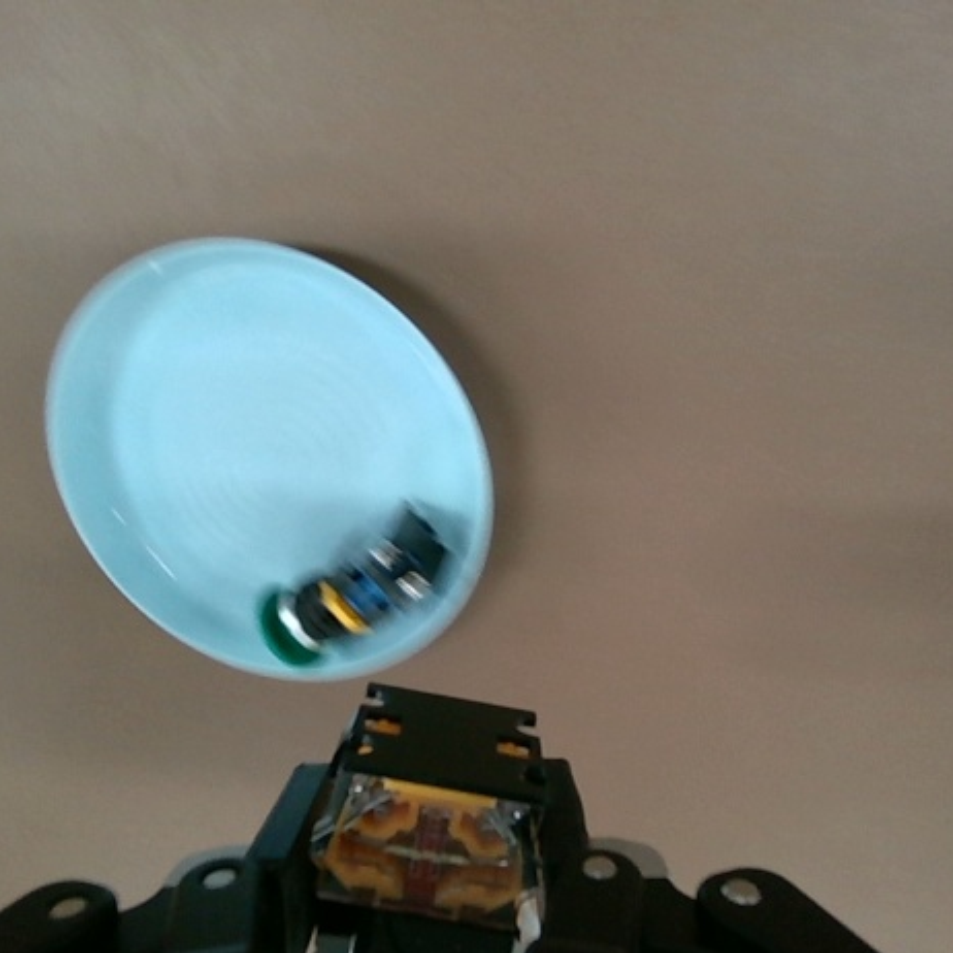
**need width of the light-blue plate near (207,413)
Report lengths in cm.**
18.8 cm

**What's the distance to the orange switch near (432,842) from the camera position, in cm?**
12.5 cm

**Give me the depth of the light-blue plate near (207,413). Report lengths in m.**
0.329 m

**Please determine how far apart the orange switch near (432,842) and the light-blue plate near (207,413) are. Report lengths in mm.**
247 mm

